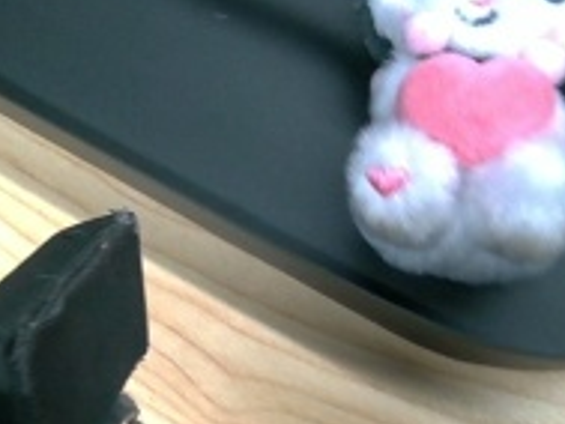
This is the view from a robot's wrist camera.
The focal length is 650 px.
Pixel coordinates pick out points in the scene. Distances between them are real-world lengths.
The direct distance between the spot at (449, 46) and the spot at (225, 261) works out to 7.9 cm.
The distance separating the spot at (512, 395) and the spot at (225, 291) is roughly 7.8 cm.
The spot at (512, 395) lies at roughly 15.9 cm from the camera.
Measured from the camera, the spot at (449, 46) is 14.2 cm away.
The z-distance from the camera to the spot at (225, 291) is 17.2 cm.
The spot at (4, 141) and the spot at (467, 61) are 13.0 cm apart.
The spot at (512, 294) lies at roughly 16.5 cm from the camera.
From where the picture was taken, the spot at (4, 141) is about 19.0 cm away.
